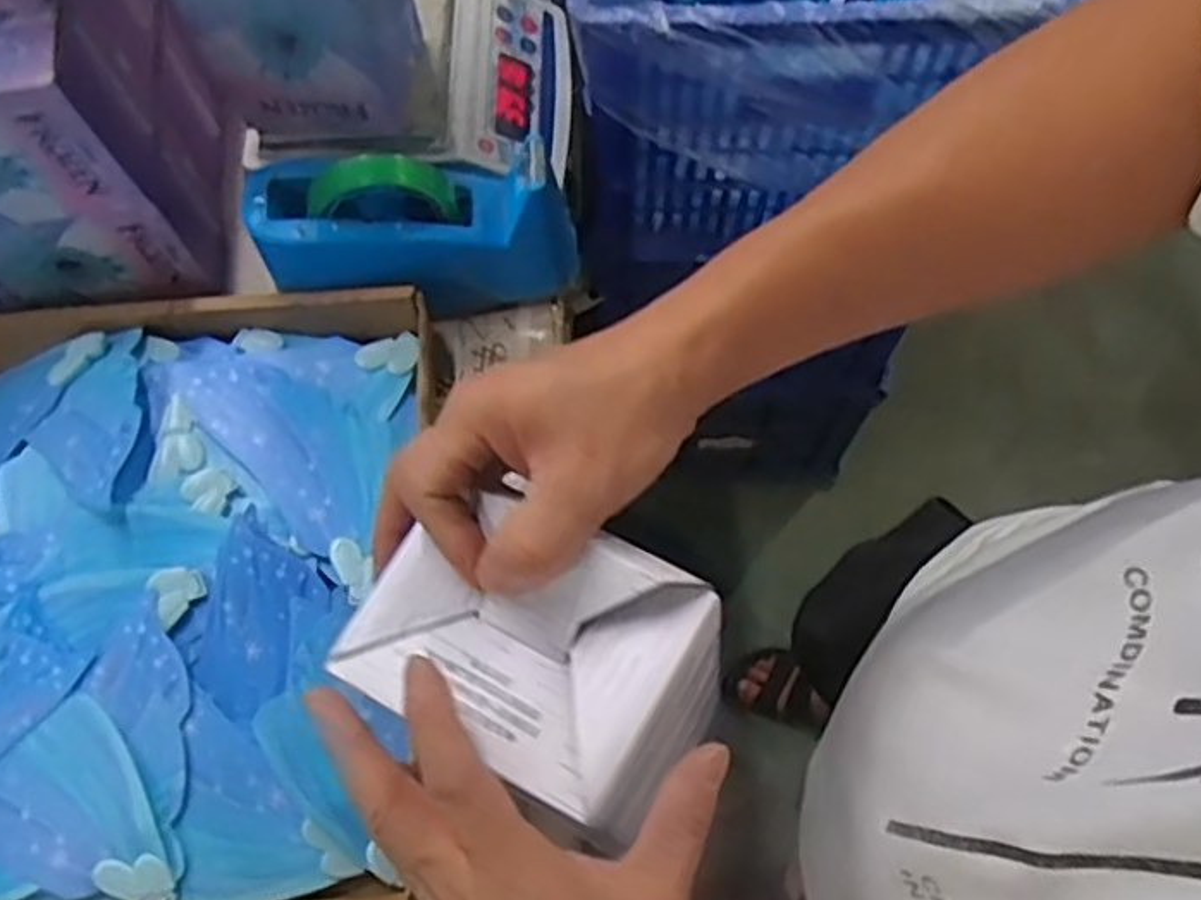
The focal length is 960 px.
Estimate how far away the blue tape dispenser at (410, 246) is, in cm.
62.6
